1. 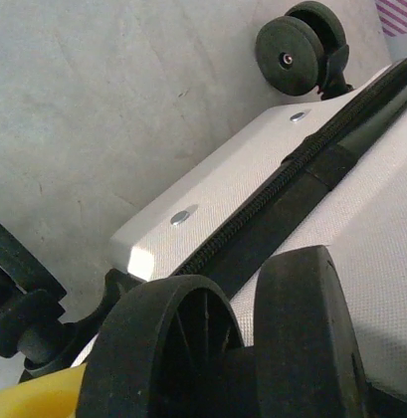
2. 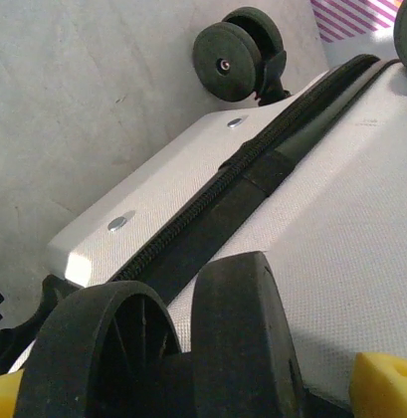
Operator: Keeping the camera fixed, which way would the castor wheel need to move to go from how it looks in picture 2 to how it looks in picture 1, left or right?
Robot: right
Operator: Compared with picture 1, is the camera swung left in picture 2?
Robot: no
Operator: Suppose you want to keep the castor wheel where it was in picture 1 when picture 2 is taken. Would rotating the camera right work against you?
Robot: yes
